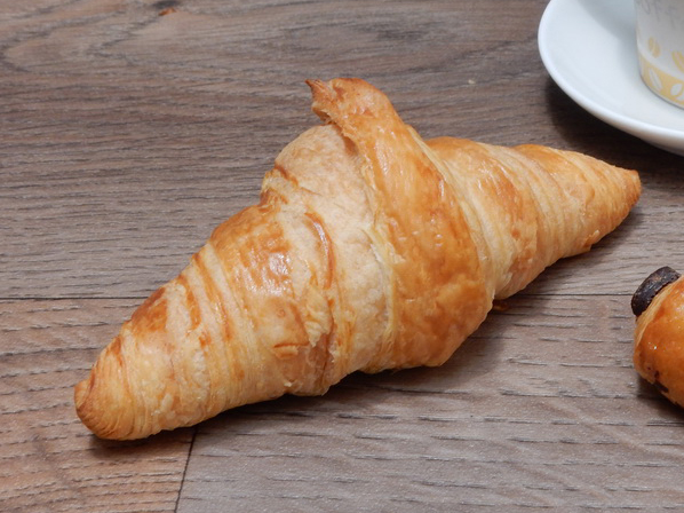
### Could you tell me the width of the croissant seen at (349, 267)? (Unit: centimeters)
Roughly 8.1 centimeters.

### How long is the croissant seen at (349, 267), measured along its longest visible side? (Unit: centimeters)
Roughly 16.3 centimeters.

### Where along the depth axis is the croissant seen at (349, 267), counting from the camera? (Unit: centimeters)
Roughly 42.2 centimeters.

